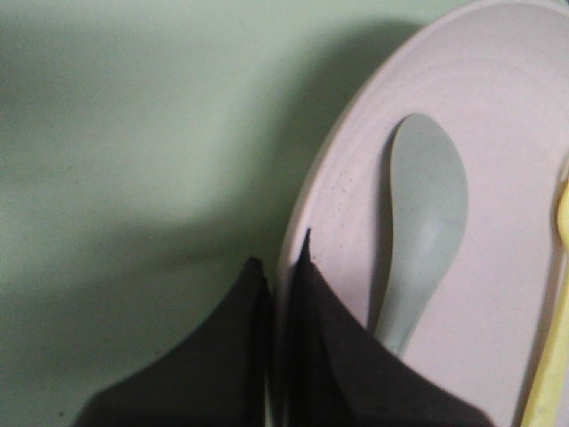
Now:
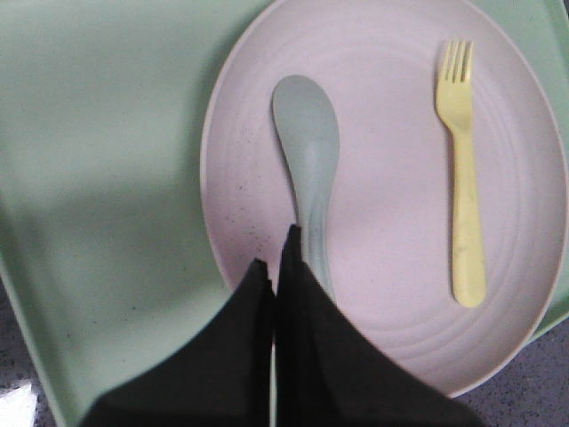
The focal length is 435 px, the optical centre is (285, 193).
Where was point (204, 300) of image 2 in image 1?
hidden
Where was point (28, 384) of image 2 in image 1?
out of view
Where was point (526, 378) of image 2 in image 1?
out of view
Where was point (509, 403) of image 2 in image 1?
out of view
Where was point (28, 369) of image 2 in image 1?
out of view
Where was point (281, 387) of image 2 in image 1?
on the gripper
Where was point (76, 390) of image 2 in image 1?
out of view
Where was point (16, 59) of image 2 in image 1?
out of view
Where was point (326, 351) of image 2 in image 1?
on the gripper
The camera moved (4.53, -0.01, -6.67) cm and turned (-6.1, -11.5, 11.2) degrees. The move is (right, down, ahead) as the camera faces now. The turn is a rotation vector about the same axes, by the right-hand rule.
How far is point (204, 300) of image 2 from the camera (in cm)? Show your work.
In image 1: hidden, so can't triangulate
Depth by eye ≈ 21.1 cm
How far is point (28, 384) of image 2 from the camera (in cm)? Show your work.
In image 1: out of view, so can't triangulate
Depth by eye ≈ 18.4 cm
